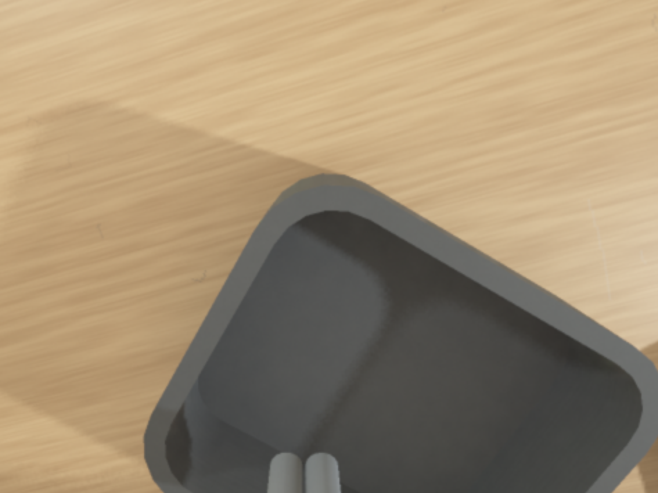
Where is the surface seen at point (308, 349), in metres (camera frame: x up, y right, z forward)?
(-0.038, -0.008, 0.177)

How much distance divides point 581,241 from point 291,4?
124 mm

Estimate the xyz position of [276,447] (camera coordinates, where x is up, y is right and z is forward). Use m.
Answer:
(-0.078, -0.020, 0.185)

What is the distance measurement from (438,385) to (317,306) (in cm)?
5.4

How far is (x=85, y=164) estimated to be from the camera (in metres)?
0.164

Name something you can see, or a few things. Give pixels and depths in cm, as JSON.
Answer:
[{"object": "tray", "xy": [402, 396], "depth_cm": 18.2}]

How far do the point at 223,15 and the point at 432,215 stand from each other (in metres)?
0.094

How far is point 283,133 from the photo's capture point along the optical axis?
0.537ft

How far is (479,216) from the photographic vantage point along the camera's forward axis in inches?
6.75

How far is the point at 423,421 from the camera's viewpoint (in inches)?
7.25

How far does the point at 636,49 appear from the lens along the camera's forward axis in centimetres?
16.2

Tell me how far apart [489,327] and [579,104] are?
0.079 meters

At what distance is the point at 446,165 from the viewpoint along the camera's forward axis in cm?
16.8

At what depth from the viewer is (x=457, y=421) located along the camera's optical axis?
0.605 ft

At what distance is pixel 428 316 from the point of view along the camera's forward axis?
0.576 ft
